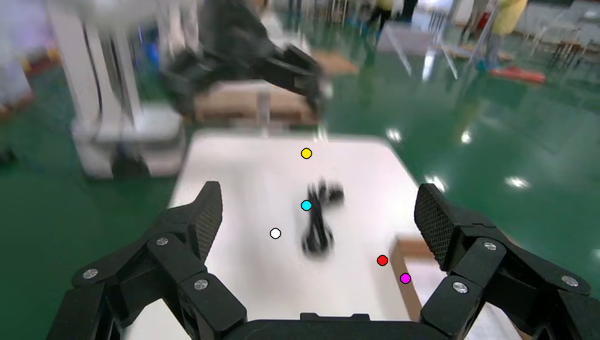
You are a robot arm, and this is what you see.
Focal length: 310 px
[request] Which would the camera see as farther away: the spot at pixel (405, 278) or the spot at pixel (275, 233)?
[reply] The spot at pixel (275, 233)
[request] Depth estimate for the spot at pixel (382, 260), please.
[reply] 0.542 m
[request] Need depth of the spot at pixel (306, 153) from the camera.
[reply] 0.789 m
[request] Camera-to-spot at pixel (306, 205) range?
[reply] 0.643 m
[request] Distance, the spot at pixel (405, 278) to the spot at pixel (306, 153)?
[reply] 0.396 m
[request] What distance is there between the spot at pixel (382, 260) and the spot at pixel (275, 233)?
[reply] 0.198 m
